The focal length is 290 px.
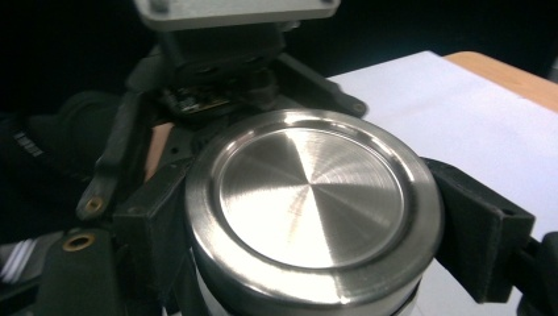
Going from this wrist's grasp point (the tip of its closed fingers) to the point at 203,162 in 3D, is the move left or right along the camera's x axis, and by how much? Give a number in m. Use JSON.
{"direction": "left", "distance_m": 0.029}

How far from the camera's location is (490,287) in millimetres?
68

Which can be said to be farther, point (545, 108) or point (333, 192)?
point (545, 108)

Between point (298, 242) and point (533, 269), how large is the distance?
0.050 meters

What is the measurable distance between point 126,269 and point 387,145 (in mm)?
75

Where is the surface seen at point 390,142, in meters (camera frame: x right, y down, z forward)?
(0.034, -0.004, 0.086)

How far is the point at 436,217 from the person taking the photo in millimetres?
71

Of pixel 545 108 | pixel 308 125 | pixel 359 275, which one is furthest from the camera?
pixel 545 108

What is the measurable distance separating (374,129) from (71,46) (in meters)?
0.639

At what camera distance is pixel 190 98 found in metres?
0.120

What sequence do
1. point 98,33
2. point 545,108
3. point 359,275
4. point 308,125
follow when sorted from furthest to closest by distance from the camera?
point 98,33 > point 545,108 > point 308,125 > point 359,275

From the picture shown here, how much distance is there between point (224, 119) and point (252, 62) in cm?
3.1

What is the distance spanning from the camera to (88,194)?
0.105 m

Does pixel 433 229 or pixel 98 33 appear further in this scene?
pixel 98 33

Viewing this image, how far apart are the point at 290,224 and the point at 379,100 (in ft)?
1.336

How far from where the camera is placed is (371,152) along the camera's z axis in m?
0.084

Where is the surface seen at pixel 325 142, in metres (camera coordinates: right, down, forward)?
(0.014, -0.004, 0.085)

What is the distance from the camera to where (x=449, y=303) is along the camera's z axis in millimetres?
219

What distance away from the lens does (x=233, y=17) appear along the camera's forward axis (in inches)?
3.25

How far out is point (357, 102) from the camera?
142 mm

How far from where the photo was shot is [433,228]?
6.9cm

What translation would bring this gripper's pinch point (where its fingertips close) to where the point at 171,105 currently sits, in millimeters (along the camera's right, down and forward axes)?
(-53, -28, 7)

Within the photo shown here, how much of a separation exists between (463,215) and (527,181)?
30.3 cm

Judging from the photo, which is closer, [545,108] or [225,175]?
[225,175]

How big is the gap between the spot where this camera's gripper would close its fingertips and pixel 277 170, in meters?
0.034

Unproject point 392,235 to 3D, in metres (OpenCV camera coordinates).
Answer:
(0.028, 0.019, 0.069)

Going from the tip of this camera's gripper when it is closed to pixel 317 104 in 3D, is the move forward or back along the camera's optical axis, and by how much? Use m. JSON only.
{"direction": "forward", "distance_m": 0.030}
